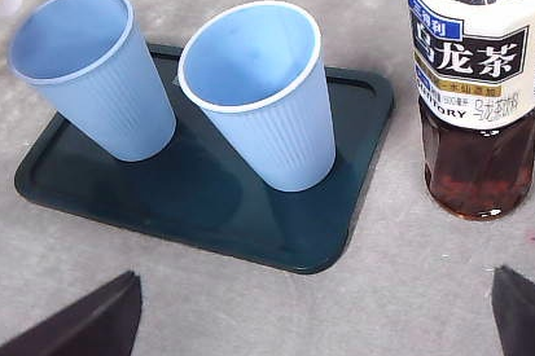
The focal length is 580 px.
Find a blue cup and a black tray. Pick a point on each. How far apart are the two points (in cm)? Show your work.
Blue cup: at (79, 49), depth ≈ 41.1 cm
Black tray: at (194, 194), depth ≈ 41.1 cm
Difference across the image ≈ 13.0 cm
Depth difference = 41.1 - 41.1 = 0.0 cm
Total distance = √(difference across the image² + depth difference²) = √(13.0² + 0.0²) = 13.0 cm
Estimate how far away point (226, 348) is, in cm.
34.7
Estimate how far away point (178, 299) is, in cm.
37.1
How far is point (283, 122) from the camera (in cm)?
32.0
